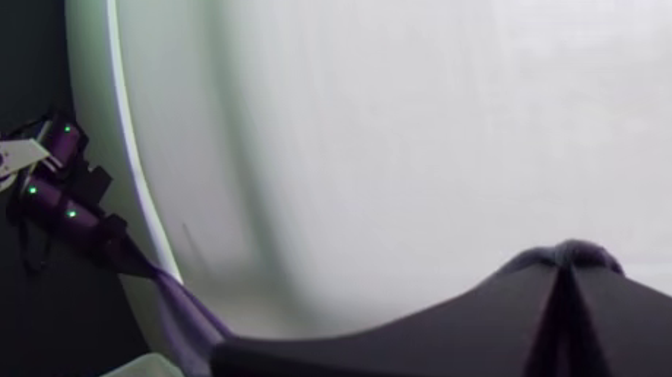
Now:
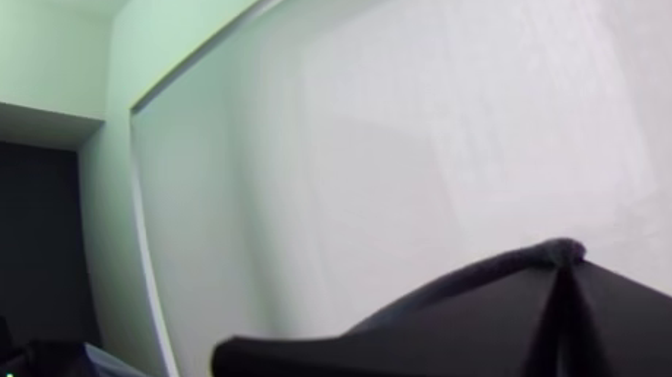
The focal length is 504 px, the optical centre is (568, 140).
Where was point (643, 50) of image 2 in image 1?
out of view
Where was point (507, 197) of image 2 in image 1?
out of view
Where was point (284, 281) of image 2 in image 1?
out of view
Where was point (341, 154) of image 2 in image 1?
out of view
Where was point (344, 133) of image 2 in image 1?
out of view
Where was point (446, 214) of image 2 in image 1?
out of view
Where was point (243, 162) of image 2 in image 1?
out of view
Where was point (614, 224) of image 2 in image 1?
out of view
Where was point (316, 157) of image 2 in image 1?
out of view
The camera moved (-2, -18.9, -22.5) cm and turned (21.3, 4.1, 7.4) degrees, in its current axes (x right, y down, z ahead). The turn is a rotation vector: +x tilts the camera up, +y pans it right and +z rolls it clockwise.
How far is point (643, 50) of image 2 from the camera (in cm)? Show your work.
Same point in image 1: out of view, so can't triangulate
Depth by eye ≈ 69.9 cm
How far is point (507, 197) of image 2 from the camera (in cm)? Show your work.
Same point in image 1: out of view, so can't triangulate
Depth by eye ≈ 72.6 cm
